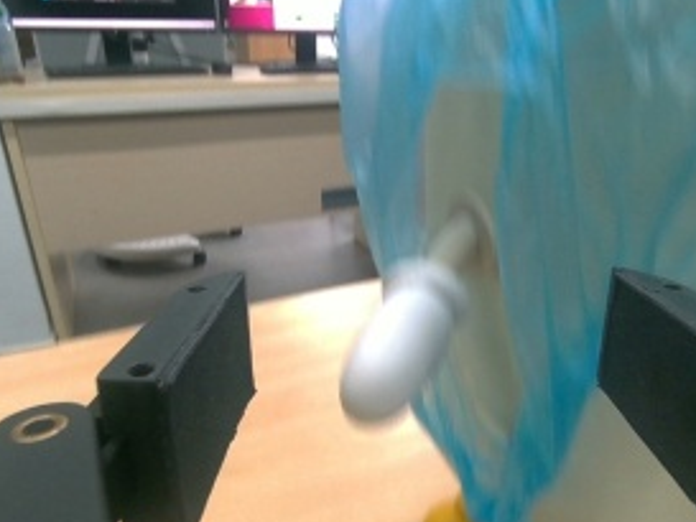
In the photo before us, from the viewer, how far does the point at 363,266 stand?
7.088ft

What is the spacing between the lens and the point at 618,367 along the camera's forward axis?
92 mm

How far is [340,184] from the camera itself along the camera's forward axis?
1.721 meters

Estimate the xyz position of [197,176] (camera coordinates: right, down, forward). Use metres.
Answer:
(-0.412, -0.231, 1.547)

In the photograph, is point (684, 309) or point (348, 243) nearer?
point (684, 309)

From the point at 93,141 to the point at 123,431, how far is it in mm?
1504

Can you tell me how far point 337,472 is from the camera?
38.0 centimetres

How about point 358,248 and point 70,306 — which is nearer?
point 70,306

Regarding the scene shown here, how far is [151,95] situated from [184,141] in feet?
0.472

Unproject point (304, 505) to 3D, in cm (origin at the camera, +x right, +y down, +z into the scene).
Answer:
(-2.8, 15.7, 35.3)

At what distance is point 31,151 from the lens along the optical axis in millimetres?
1369

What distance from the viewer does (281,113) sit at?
1.562 metres

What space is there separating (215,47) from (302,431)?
205.9 cm

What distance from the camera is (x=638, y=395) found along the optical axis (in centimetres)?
8.7

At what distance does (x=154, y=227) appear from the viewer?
61.34 inches

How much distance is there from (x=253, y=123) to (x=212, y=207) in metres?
0.264

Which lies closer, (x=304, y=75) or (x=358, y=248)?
(x=304, y=75)
